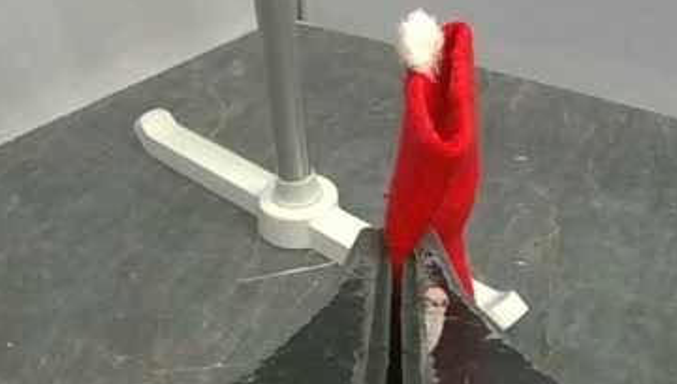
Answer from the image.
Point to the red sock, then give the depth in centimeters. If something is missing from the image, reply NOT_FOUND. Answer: <435, 144>, 12.2 centimetres
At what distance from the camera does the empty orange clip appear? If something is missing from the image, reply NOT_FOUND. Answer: NOT_FOUND
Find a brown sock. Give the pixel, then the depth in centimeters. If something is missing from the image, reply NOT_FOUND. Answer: NOT_FOUND
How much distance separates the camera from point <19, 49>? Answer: roughly 72.7 centimetres
